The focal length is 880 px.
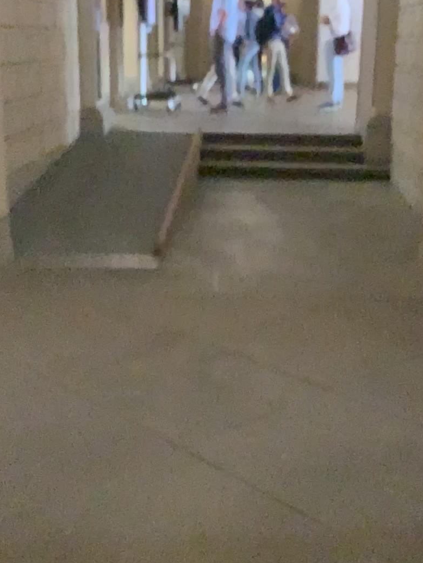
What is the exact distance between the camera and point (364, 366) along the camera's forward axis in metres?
4.00

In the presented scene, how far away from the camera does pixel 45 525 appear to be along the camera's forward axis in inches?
107

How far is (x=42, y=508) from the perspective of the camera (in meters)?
2.80

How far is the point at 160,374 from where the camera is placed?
3898 mm

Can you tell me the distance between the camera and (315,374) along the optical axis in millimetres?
3906

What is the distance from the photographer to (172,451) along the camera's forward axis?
319 centimetres

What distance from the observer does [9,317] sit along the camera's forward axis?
15.1 ft

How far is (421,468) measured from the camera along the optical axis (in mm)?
3067

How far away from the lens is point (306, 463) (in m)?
3.10
